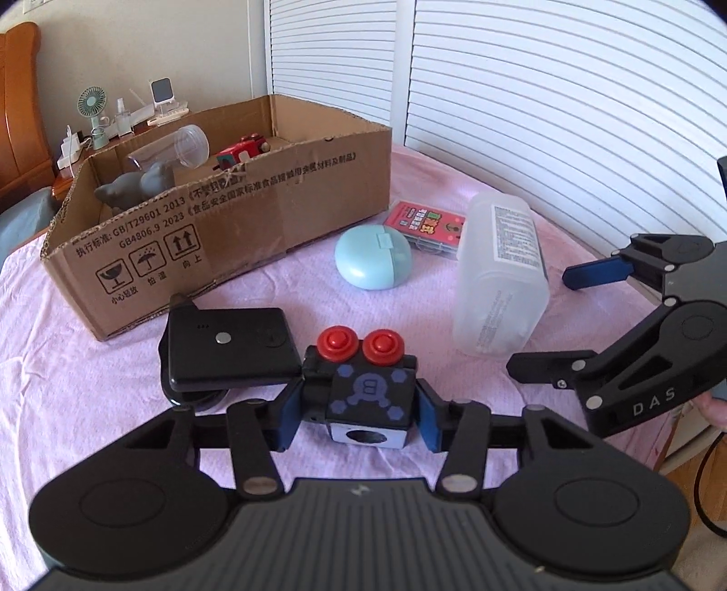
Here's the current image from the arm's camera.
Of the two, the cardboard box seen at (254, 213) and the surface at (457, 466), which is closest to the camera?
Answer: surface at (457, 466)
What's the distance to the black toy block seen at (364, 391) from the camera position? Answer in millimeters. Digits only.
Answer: 131
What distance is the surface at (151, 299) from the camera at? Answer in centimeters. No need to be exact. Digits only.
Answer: 19
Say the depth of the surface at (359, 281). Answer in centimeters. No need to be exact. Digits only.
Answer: 21
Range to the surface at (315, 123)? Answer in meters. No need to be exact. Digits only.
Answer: 0.31
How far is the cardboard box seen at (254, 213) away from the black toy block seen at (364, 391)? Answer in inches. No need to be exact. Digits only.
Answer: 5
